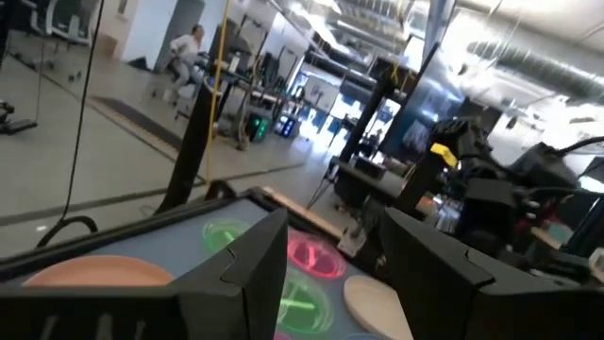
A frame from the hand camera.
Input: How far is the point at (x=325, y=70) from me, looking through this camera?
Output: Its depth is about 502 cm.
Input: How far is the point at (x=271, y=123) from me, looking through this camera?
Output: Its depth is about 494 cm.
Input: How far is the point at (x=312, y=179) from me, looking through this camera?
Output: Its depth is about 437 cm.
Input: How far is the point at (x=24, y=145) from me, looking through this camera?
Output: Its depth is about 209 cm.
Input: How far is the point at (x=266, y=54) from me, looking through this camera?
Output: Its depth is about 498 cm.
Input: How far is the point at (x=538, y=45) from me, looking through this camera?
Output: Its depth is about 323 cm.
